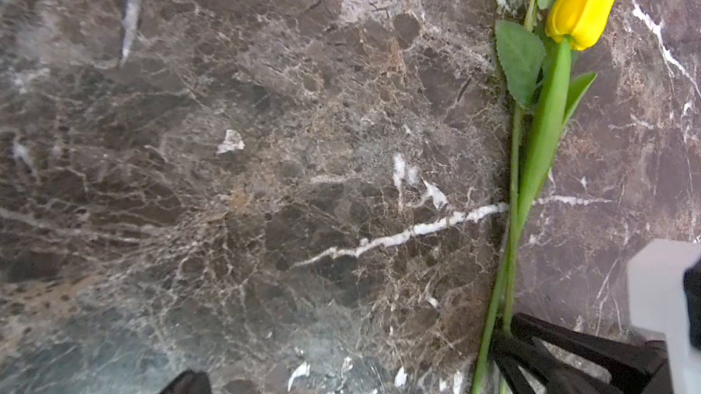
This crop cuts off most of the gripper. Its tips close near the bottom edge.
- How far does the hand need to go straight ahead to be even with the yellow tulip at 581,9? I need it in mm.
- 189 millimeters
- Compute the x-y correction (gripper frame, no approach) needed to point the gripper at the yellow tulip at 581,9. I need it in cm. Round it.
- 12 centimeters right / 6 centimeters up
